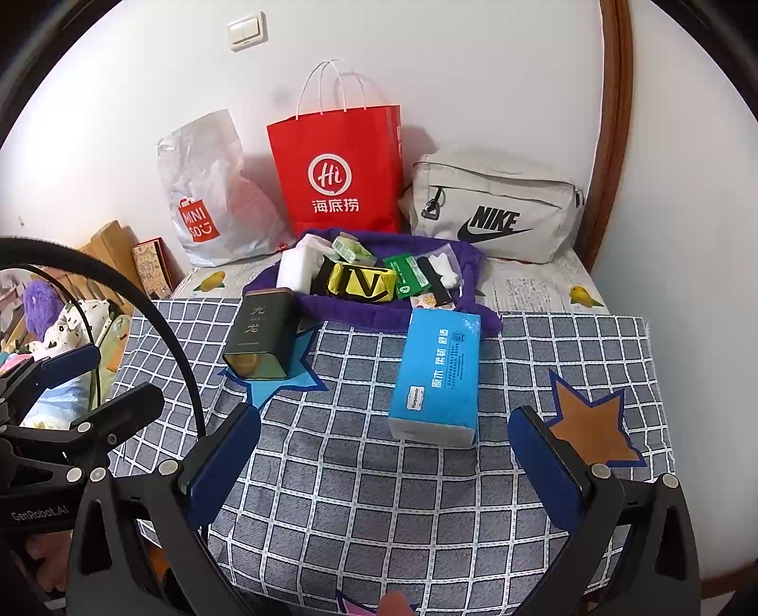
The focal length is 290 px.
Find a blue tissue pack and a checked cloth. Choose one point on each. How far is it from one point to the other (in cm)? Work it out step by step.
Blue tissue pack: pixel (438, 375), depth: about 29.4 cm
Checked cloth: pixel (360, 484), depth: about 27.3 cm
Offset across the image: about 14.1 cm
Depth offset = 29.4 - 27.3 = 2.1 cm
Distance = sqrt(offset across the image^2 + depth offset^2) = sqrt(14.1^2 + 2.1^2) = 14.3 cm
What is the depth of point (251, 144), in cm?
54.1
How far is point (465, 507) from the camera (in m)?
0.237
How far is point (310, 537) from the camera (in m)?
0.231
